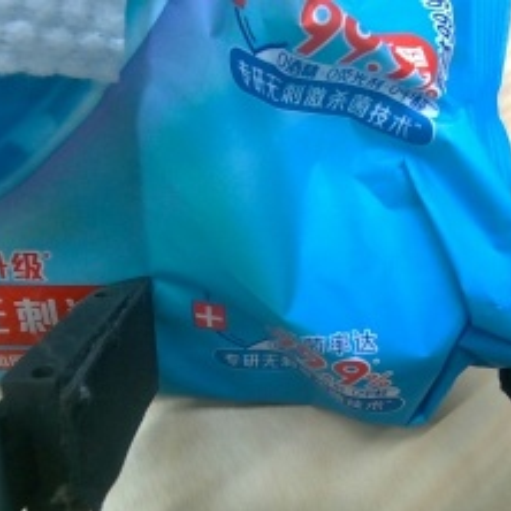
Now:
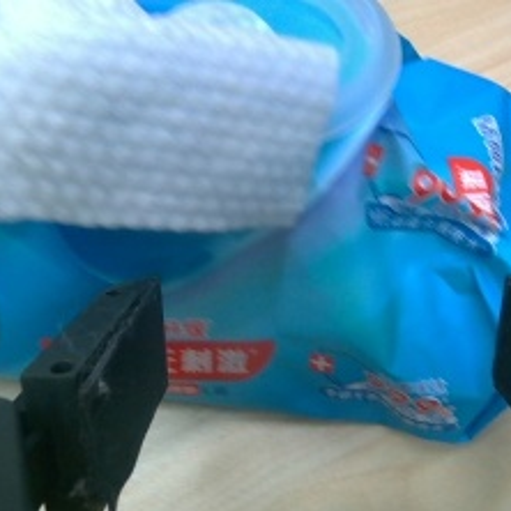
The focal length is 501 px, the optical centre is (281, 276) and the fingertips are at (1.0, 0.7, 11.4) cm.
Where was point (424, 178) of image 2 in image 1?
[320, 8]
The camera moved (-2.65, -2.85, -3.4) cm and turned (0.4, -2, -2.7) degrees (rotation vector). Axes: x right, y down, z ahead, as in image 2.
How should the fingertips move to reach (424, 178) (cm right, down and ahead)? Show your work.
Same point in image 1: (320, 8)
Lens distortion: small
Corrected for the turn = (320, 8) rotated by (-0.4, 2, 2.7) degrees = (350, 14)
Parallax in y = 14 - 178 = -164 px
Pixels from centre = 14 - 276 = -262 px
Depth = (focal length × move down - pixels from centre × move ahead) / parallax = (501 × (-2.85) - (-262) × (-3.4)) / (-164) = (-1427.85 - 890.8) / (-164) = -2318.65 / (-164) = 14.1 cm
Right of the camera = (x - centre x) × depth / focal length = (424 - 281) × 14.1 / 501 = 4.0 cm
Down from the camera = (y - centre y) × depth / focal length = (178 - 276) × 14.1 / 501 = -2.8 cm
From the fingertips = (right, down, depth) - fingertips = (4.0, -2.8, 14.1) - (1.0, 0.7, 11.4) = (3.0, -3.5, 2.7) cm
Would the fingertips close on that exact spot? no
